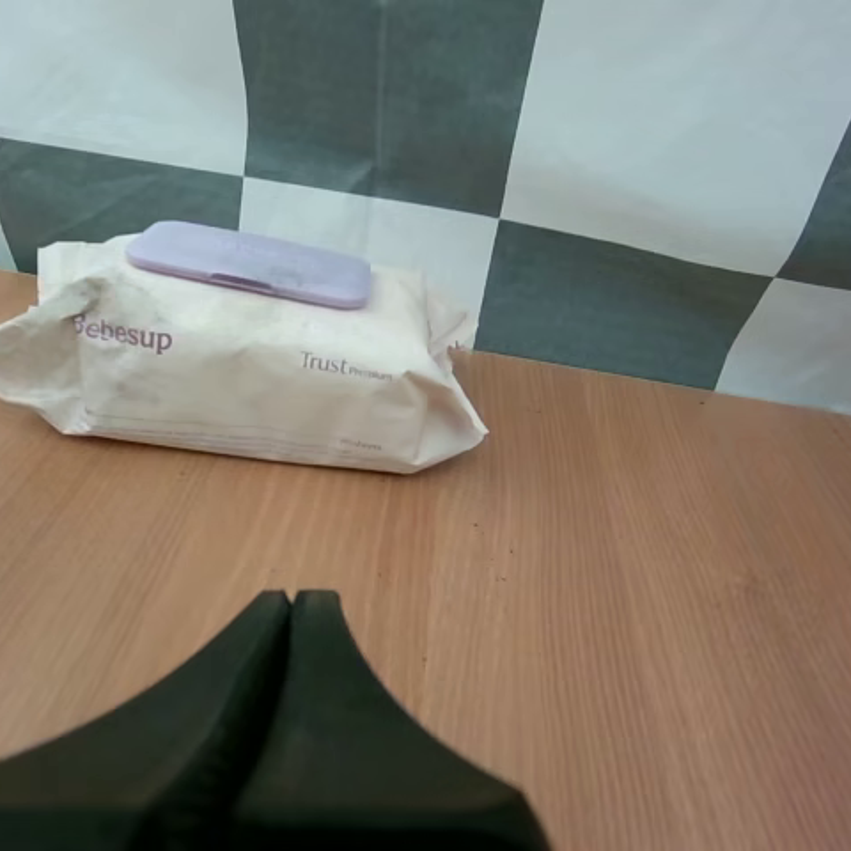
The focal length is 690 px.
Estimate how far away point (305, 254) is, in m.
0.335
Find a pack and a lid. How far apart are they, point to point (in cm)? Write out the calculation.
Pack: pixel (238, 374), depth ~ 29.6 cm
Lid: pixel (249, 263), depth ~ 31.1 cm
Difference in the image plane ~ 5.2 cm
Depth difference = 31.1 - 29.6 = 1.5 cm
Total distance = sqrt(difference in the image plane**2 + depth difference**2) = sqrt(5.2**2 + 1.5**2) = 5.4 cm
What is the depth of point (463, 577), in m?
0.285
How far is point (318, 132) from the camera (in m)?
0.392
